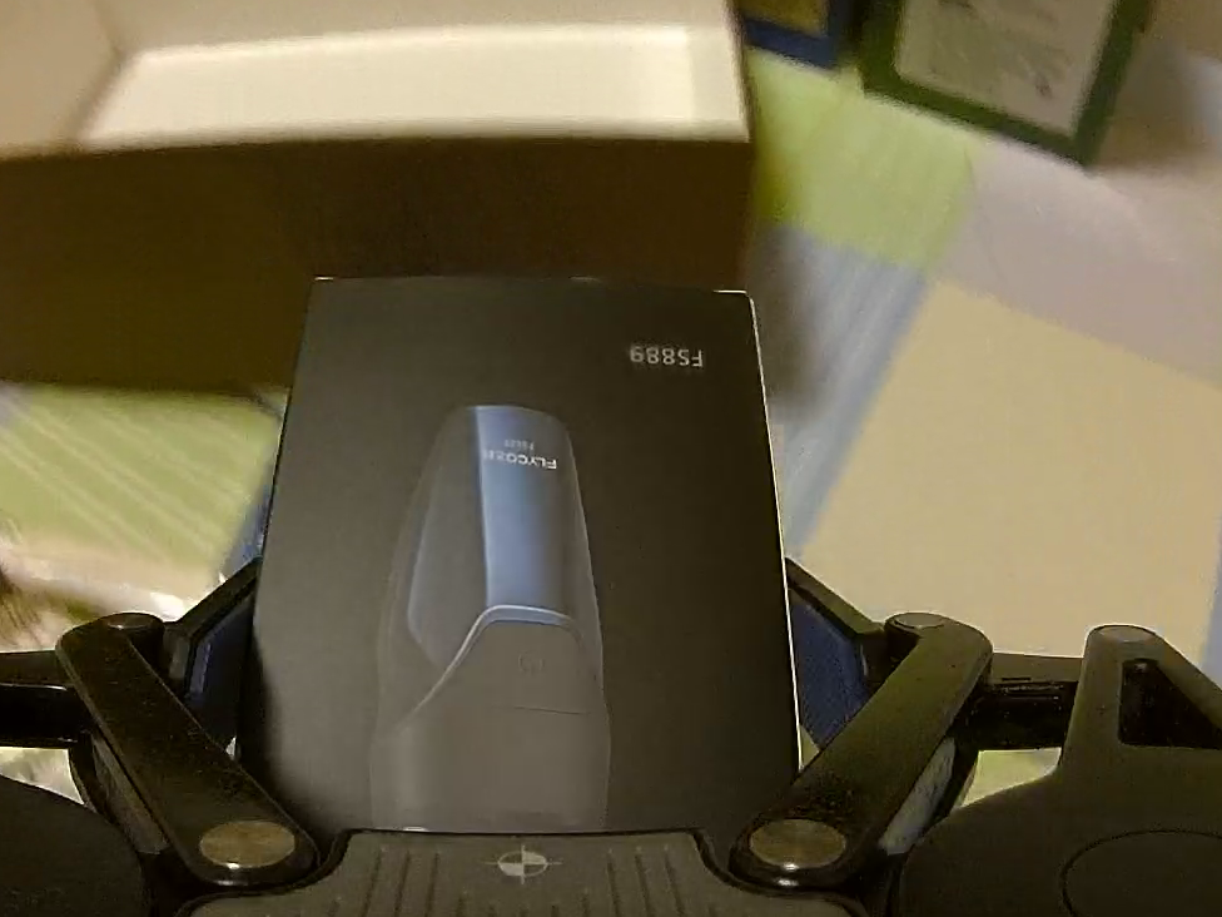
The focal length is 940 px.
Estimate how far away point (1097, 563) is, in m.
0.261
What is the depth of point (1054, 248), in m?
0.350
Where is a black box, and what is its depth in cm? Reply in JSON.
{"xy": [520, 616], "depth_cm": 11.0}
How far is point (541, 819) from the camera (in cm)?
9.8
